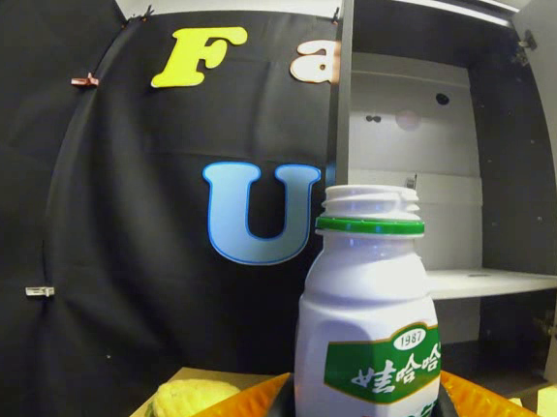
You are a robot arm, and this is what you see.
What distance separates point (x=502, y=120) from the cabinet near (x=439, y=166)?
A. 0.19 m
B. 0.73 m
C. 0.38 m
A

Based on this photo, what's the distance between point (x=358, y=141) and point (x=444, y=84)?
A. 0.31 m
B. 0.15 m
A

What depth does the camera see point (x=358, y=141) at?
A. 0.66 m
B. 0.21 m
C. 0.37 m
A

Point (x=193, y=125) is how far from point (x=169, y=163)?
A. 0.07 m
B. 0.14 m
B

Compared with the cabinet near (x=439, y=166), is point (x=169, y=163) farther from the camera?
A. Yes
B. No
A

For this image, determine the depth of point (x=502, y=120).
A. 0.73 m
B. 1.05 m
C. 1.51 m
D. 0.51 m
D

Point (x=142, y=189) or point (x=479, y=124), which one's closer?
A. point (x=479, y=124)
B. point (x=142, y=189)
A

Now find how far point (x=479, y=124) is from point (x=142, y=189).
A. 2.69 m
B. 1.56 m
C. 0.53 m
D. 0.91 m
D

